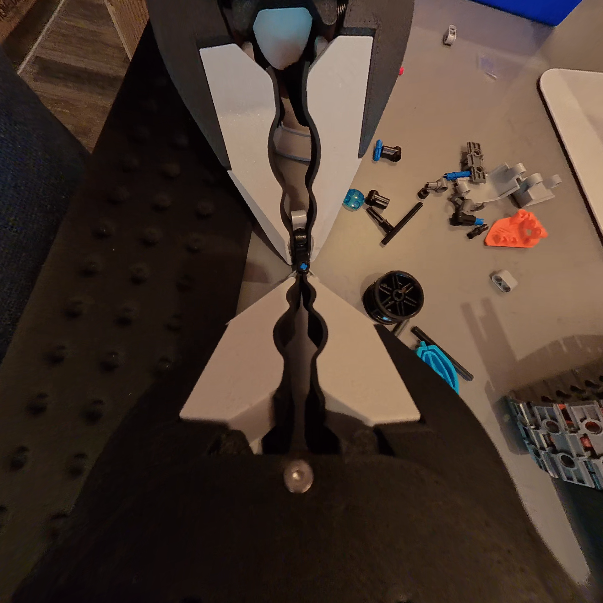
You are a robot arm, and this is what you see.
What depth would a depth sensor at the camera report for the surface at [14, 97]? 13.2 cm
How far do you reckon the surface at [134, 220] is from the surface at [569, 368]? 29.2 cm
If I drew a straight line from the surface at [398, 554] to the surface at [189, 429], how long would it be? 4.8 cm
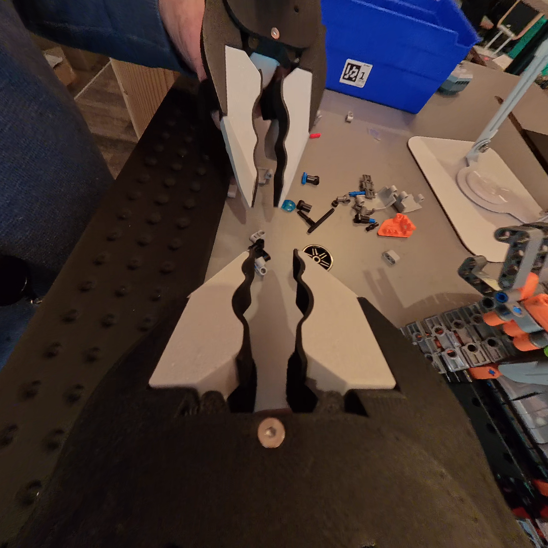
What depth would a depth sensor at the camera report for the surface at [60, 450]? 12.0 cm
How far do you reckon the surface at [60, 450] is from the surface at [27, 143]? 18.5 cm
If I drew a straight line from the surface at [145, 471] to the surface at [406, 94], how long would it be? 52.6 cm
